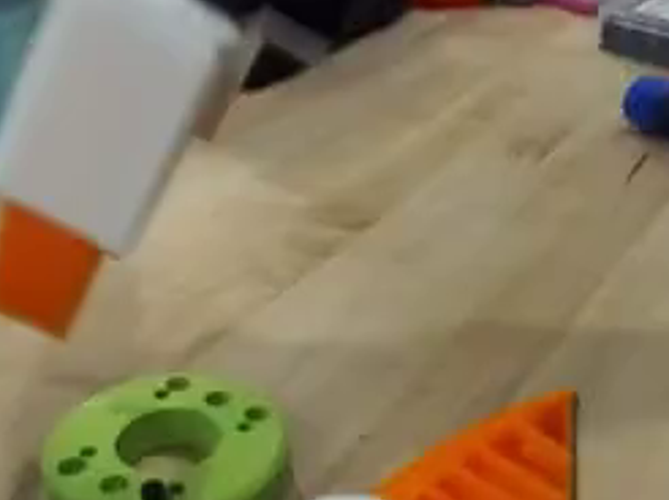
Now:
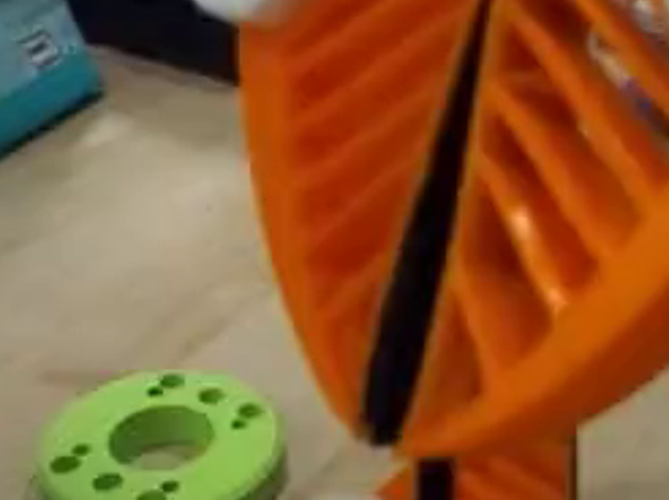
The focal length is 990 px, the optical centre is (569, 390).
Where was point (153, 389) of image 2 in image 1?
[159, 392]
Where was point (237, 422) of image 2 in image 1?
[243, 424]
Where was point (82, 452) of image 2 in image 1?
[89, 454]
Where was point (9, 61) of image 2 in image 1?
[16, 65]
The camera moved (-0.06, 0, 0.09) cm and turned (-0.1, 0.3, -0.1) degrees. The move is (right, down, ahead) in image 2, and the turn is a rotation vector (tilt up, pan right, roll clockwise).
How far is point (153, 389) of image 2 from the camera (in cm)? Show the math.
Same point in image 1: (159, 392)
Lens distortion: small
Without the rotation = (159, 392) rotated by (0.1, -0.3, 0.1) degrees = (153, 390)
Disparity in y = 390 − 389 = 1 px, too small to triangulate
Estimated depth ≈ 39.8 cm
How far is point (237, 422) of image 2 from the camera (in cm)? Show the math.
Same point in image 1: (243, 424)
Lens distortion: small
Without the rotation = (243, 424) rotated by (0.1, -0.3, 0.1) degrees = (237, 422)
Disparity in x = 237 − 237 = 0 px, too small to triangulate
Estimated depth ≈ 39.0 cm
